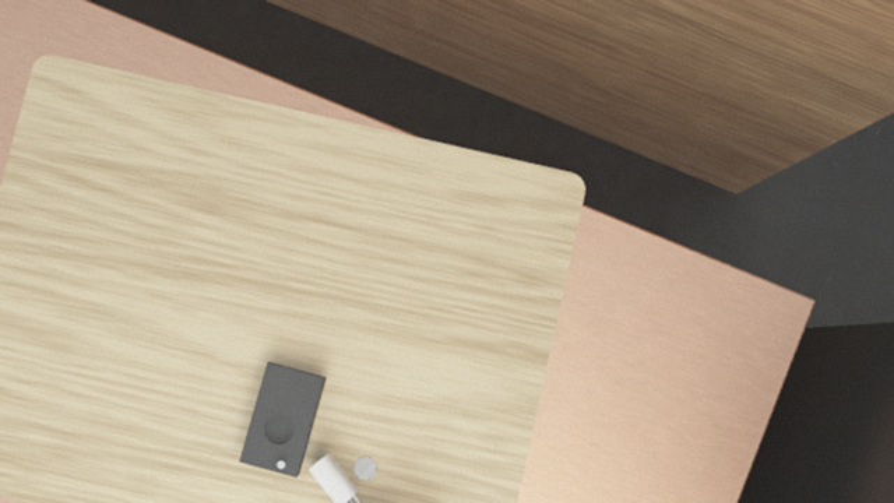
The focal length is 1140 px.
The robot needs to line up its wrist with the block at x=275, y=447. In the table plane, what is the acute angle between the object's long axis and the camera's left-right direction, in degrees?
75 deg
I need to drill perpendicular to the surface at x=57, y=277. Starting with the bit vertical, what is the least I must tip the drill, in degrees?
0 deg
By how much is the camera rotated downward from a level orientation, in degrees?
85 deg
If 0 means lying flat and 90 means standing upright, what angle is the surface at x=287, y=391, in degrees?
0 deg
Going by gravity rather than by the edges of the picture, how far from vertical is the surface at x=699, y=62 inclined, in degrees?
0 deg
